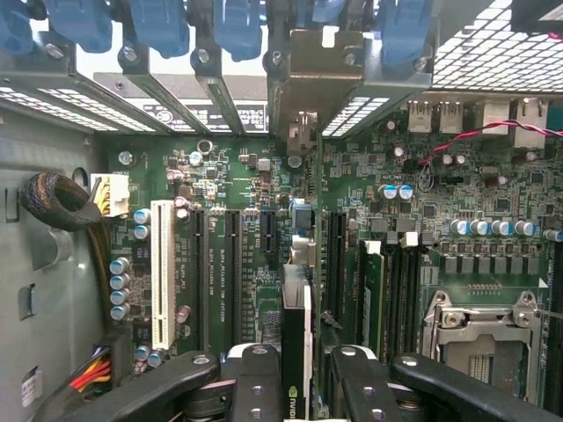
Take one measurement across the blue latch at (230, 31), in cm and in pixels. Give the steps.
Real span ~ 1.2 cm
Edges: (213, 31), (261, 31)
Span in the image = 261 - 213 = 48 px
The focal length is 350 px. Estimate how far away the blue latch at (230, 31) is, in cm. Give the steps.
Depth = focal length * real span / span in the image = 350 * 1.2 / 48 = 8.8 cm
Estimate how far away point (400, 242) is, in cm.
20.3
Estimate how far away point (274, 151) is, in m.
0.21
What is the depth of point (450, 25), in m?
0.10
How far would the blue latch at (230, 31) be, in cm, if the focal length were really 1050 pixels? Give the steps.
Depth = focal length * real span / span in the image = 1050 * 1.2 / 48 = 26.2 cm
